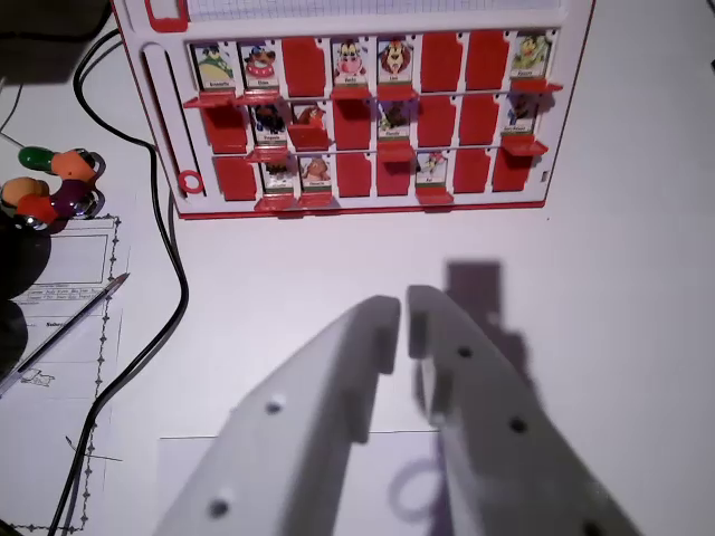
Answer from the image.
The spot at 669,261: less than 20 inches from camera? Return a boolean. True
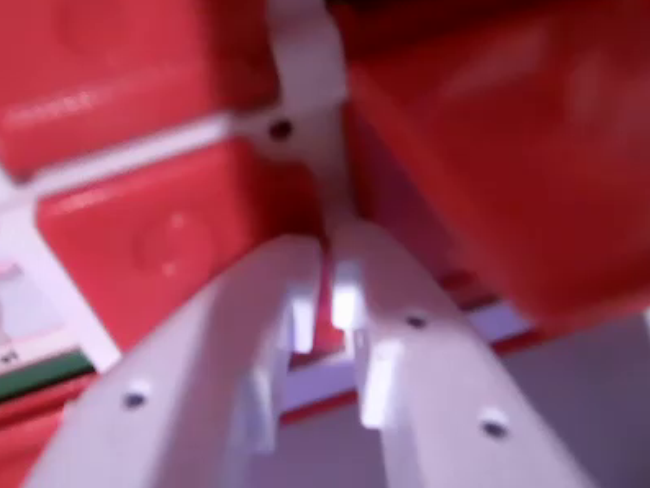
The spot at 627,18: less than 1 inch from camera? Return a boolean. False
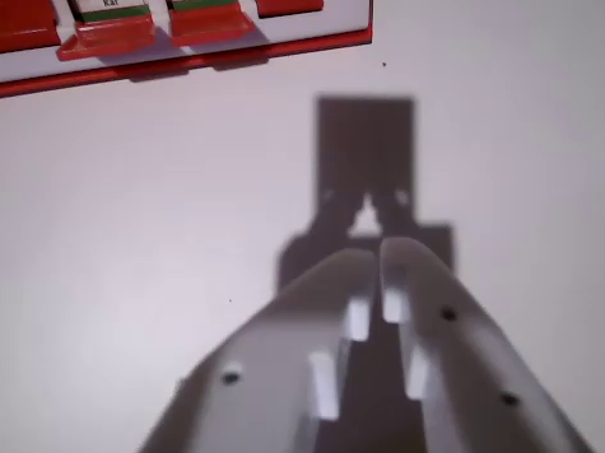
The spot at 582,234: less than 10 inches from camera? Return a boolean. True
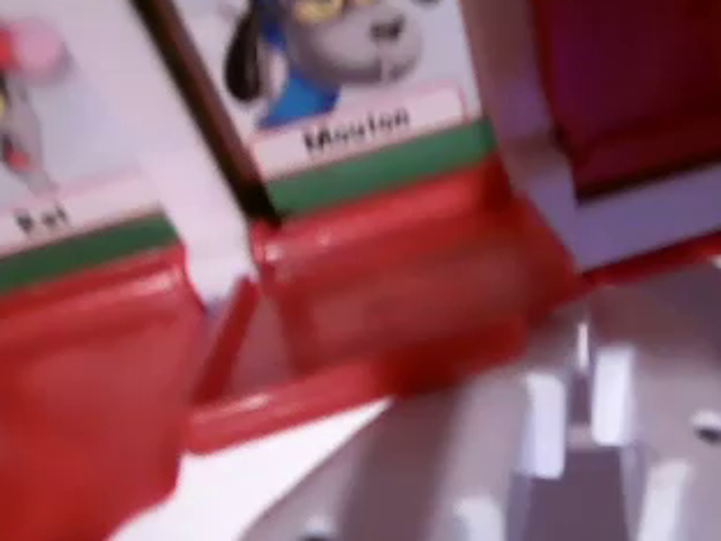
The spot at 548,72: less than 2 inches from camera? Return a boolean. False
